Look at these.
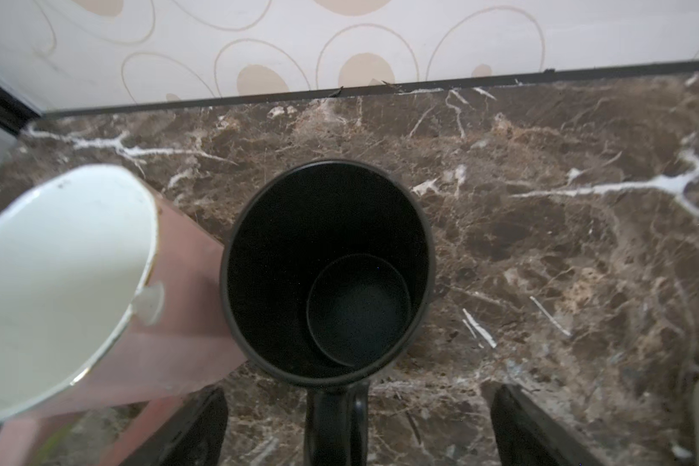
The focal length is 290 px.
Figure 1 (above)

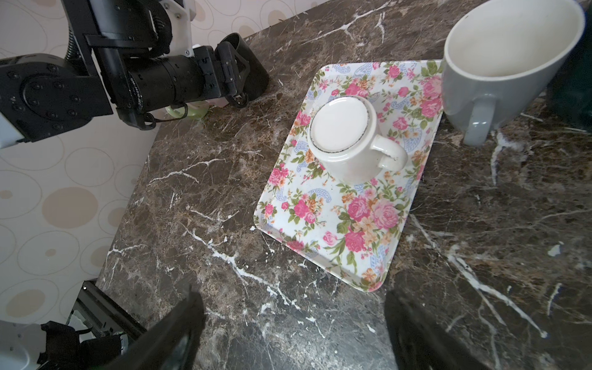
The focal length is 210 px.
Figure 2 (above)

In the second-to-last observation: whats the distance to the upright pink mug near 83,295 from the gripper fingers That's about 138 millimetres.
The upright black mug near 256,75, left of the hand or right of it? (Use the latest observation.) I'd say left.
